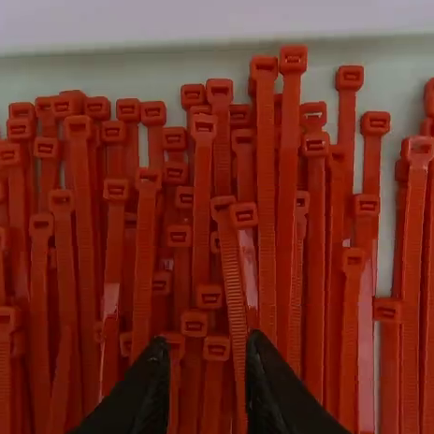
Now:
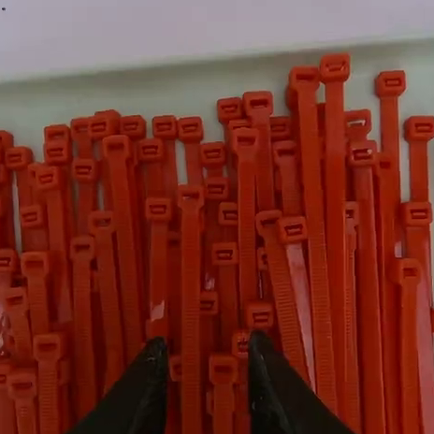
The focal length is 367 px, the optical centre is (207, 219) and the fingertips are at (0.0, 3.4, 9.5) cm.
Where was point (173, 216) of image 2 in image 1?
[130, 198]
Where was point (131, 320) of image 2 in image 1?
[86, 297]
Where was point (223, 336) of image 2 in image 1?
[175, 315]
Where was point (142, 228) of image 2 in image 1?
[101, 208]
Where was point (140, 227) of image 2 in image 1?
[99, 207]
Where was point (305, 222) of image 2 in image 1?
[256, 208]
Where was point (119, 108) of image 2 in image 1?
[84, 88]
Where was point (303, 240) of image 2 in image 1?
[254, 226]
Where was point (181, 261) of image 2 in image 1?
[136, 242]
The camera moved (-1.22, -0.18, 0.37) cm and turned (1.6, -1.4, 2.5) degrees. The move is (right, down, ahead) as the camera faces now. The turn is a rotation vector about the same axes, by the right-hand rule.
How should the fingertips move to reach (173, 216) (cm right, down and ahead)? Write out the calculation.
Same point in image 1: (130, 198)
Lens distortion: small
Without the rotation = (130, 198) rotated by (-1.6, 1.4, -2.5) degrees = (139, 212)
Shift in x = 139 - 173 = -34 px
Pixels from centre = 139 - 207 = -68 px
Depth = (focal length * move right - pixels from centre * move ahead) / shift = (367 * (-1.22) - (-68) * 0.37) / (-34) = (-447.74 - (-25.16)) / (-34) = -422.58 / (-34) = 12.4 cm
Right of the camera = (x - centre x) * depth / focal length = (173 - 207) * 12.4 / 367 = -1.1 cm
Down from the camera = (y - centre y) * depth / focal length = (216 - 219) * 12.4 / 367 = -0.1 cm
Offset = (right, down, depth) - fingertips = (-1.1, -0.1, 12.4) - (0.0, 3.4, 9.5) = (-1.1, -3.5, 2.9) cm
Would closing now pinch that exact spot? no
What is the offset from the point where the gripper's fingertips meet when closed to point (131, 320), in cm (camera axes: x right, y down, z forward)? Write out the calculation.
Same point in image 1: (86, 297)
Lens distortion: small
Without the rotation = (86, 297) rotated by (-1.6, 1.4, -2.5) degrees = (99, 312)
Shift in x = 99 - 131 = -32 px
Pixels from centre = 99 - 207 = -108 px
Depth = (focal length * move right - pixels from centre * move ahead) / shift = (367 * (-1.22) - (-108) * 0.37) / (-32) = (-447.74 - (-39.96)) / (-32) = -407.78 / (-32) = 12.7 cm
Right of the camera = (x - centre x) * depth / focal length = (131 - 207) * 12.7 / 367 = -2.6 cm
Down from the camera = (y - centre y) * depth / focal length = (320 - 219) * 12.7 / 367 = 3.5 cm
Offset = (right, down, depth) - fingertips = (-2.6, 3.5, 12.7) - (0.0, 3.4, 9.5) = (-2.6, 0.1, 3.2) cm
Would closing now pinch that exact spot? no
